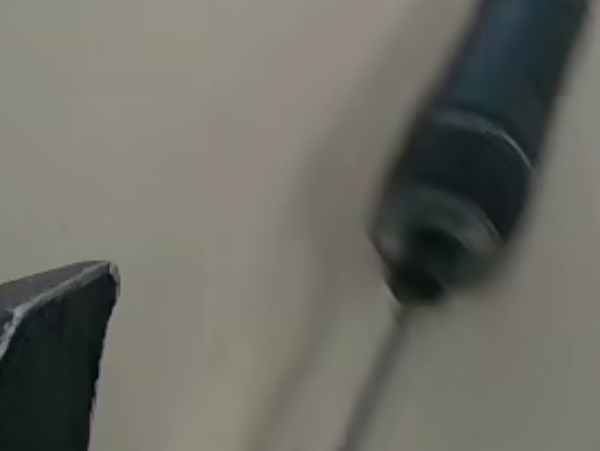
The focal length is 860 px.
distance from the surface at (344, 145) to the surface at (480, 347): 7.9 cm
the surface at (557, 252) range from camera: 23.0 cm
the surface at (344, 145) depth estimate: 25.7 cm
